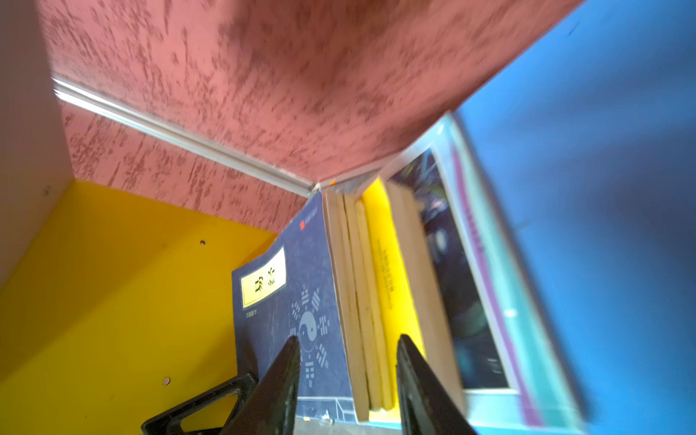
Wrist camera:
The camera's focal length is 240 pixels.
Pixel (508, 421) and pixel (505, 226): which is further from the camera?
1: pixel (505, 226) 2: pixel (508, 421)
1

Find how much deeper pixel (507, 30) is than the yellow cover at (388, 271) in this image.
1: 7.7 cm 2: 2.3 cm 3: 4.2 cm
1

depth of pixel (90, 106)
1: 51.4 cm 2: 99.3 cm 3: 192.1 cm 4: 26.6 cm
1

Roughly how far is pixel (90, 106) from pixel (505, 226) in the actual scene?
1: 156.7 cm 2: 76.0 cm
2

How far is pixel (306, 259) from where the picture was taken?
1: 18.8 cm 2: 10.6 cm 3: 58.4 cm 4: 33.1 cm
1

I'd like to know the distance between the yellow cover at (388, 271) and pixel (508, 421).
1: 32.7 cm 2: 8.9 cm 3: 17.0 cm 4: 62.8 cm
2

